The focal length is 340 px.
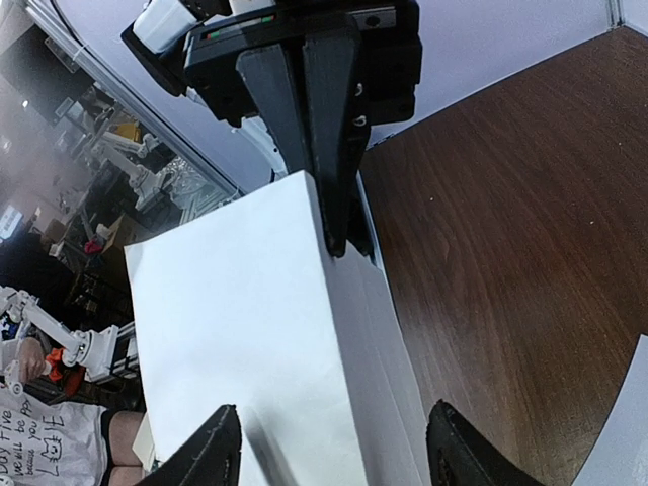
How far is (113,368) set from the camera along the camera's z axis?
74.2cm

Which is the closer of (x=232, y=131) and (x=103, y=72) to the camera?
(x=103, y=72)

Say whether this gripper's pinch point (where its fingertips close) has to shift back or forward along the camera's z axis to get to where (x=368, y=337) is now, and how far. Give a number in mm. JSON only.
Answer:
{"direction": "forward", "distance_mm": 26}

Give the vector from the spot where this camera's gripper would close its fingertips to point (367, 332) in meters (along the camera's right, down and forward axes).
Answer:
(0.012, -0.022, 0.027)

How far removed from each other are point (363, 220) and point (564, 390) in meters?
0.396

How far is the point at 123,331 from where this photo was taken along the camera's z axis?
828mm

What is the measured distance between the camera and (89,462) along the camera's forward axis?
609 millimetres

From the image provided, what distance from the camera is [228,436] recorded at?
8.2cm

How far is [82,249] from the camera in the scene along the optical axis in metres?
2.686

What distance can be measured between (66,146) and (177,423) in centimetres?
430.6

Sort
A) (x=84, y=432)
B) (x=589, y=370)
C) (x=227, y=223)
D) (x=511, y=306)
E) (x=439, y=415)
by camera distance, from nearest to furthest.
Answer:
(x=439, y=415), (x=227, y=223), (x=589, y=370), (x=511, y=306), (x=84, y=432)

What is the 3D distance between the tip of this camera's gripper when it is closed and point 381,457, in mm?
22

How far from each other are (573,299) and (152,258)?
40.4 centimetres

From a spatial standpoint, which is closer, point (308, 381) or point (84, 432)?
point (308, 381)

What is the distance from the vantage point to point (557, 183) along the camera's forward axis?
40.2cm

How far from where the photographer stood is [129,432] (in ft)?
2.298

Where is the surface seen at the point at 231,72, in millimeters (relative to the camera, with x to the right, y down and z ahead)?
(-39, -67, 121)

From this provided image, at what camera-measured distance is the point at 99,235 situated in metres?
2.539

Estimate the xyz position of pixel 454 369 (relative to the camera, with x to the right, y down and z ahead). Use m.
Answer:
(0.145, 0.148, 0.361)

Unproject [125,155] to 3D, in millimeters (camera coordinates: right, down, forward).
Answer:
(-770, -323, 1116)

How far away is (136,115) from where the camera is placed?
59.4 centimetres

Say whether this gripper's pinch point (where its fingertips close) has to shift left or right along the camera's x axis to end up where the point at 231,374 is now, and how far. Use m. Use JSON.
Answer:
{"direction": "left", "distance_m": 0.034}

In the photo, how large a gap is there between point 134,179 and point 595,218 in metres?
1.395

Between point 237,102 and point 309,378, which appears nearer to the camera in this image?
point 309,378

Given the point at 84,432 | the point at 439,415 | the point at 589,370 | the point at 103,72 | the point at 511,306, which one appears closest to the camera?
the point at 439,415

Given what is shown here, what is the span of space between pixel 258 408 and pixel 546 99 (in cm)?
63.0

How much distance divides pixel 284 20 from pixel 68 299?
2.860 m
